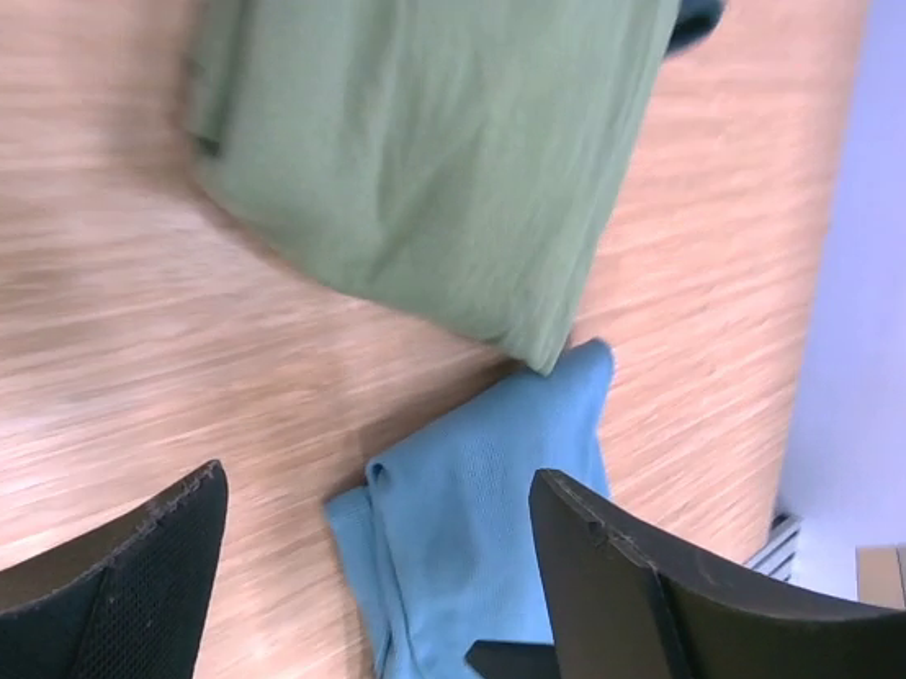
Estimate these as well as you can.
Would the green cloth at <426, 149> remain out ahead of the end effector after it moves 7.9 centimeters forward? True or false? True
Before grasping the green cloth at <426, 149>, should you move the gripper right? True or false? True
